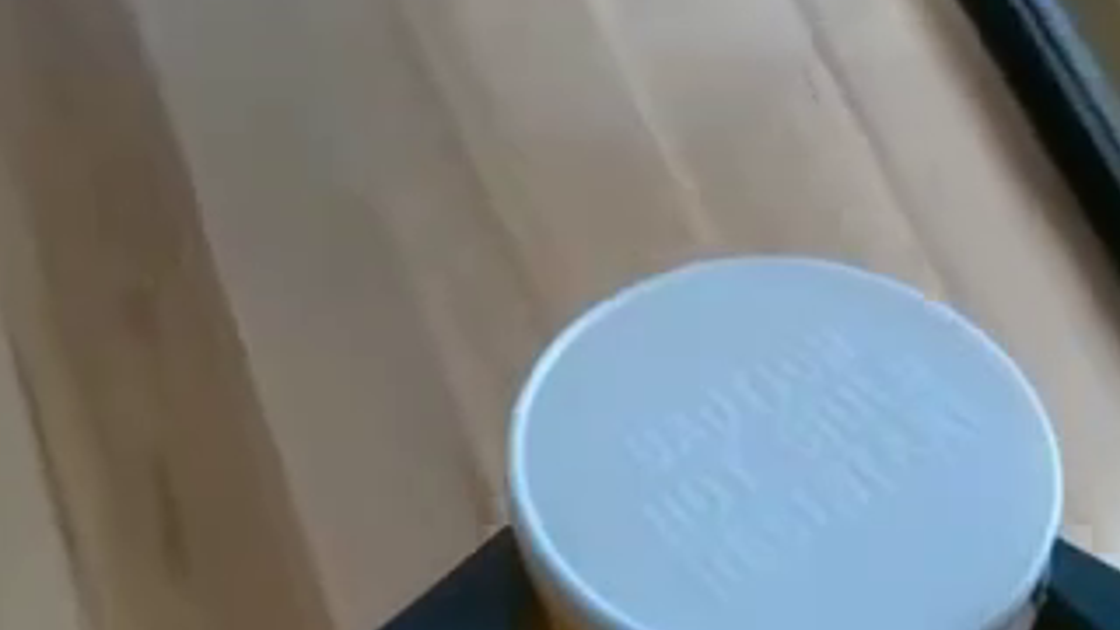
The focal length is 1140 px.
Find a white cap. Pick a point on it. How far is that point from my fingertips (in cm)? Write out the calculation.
Where the fingertips would meet: pixel (778, 570), depth ≈ 10.9 cm
White cap: pixel (789, 488), depth ≈ 8.6 cm
Ahead = object depth - fingertip depth = 8.6 - 10.9 = -2.3 cm
Right of the fingertips ≈ -0.1 cm
Down from the fingertips ≈ -1.0 cm
Straight-line distance = √(ahead² + right² + down²) = √((-2.3)² + (-0.1)² + (-1.0)²) = 2.5 cm
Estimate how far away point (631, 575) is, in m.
0.082
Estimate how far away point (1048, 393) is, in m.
0.376
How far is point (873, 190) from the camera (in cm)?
38.1
